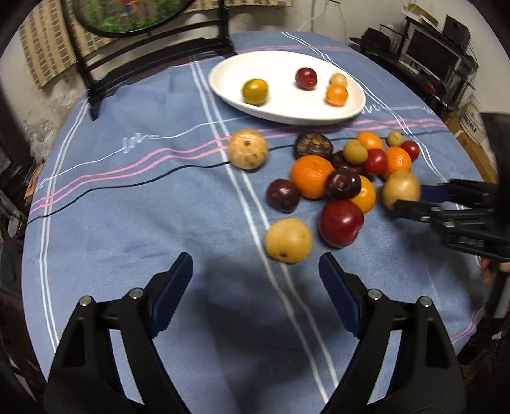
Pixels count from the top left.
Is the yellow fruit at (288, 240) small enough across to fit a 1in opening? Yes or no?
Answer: No
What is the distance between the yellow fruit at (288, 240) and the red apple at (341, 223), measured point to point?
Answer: Approximately 1.8in
